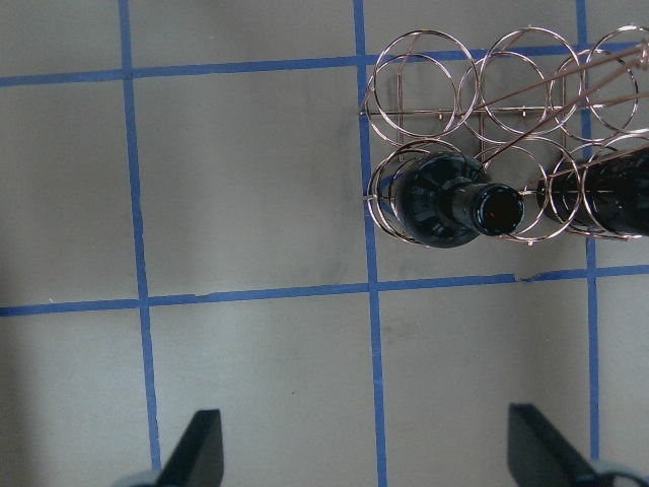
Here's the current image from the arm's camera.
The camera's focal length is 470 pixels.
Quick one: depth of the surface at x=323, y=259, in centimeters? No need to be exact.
Estimated at 50 centimeters.
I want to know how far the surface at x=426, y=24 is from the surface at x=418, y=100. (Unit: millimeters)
I get 79 millimeters.
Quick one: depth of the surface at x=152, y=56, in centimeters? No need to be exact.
Around 48 centimeters.
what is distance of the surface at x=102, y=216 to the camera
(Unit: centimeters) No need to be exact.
Somewhere near 49 centimeters.
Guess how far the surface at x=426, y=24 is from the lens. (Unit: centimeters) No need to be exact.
I'd say 49 centimeters.
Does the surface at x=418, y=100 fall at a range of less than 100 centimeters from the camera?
Yes.
